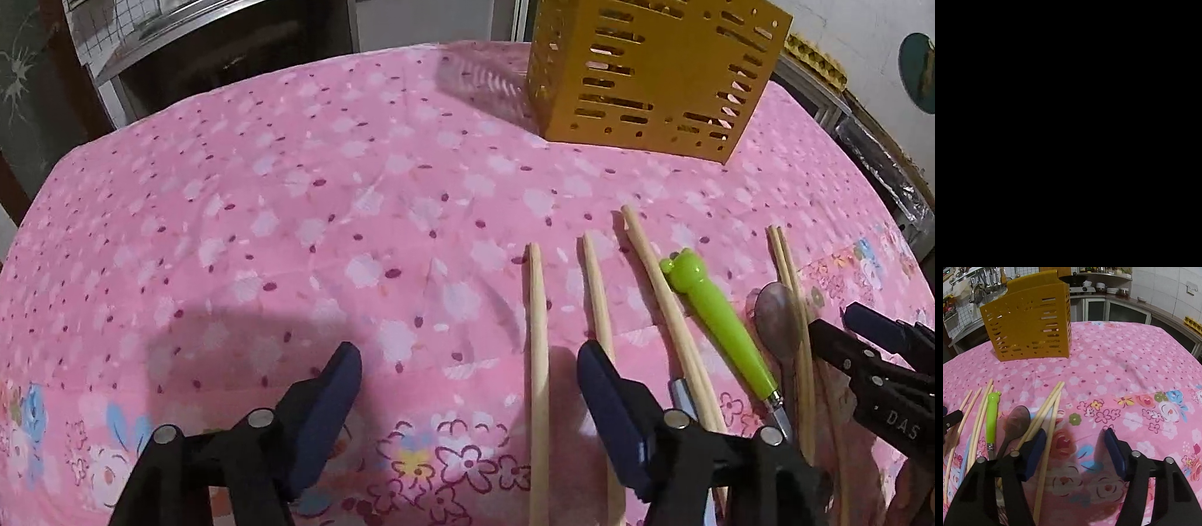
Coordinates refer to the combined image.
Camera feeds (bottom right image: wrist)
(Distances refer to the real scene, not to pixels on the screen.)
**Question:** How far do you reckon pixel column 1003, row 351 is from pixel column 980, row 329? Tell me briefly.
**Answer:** Around 837 millimeters, point to point.

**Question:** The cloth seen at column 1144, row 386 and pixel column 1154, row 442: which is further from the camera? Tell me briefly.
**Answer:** The cloth seen at column 1144, row 386 lies farther out.

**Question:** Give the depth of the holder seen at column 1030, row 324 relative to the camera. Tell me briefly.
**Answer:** Somewhere near 162 millimeters.

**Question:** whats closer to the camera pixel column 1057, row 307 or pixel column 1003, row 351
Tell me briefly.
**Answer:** Pixel column 1057, row 307 is closer to the camera.

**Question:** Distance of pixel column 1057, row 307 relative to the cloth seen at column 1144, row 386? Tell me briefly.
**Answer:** 171 millimeters or so.

